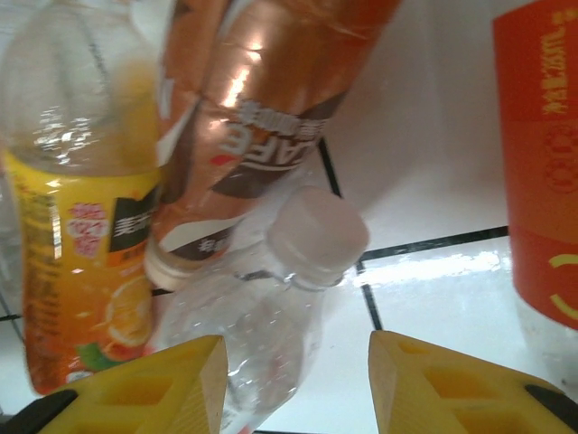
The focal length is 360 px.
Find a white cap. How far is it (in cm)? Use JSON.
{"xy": [318, 235], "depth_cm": 11.5}
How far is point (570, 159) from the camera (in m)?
0.07
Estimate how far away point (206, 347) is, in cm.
8.1
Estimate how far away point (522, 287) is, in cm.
9.9
